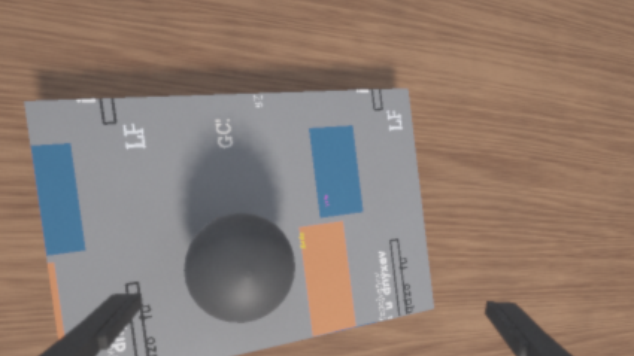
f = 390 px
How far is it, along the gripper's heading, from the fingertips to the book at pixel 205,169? 124 mm.
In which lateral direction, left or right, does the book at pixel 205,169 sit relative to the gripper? Left.
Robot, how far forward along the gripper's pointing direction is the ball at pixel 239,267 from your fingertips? 60 mm.
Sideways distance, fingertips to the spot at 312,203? Left by 2 mm.
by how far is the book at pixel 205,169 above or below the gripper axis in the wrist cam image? Up by 13 mm.
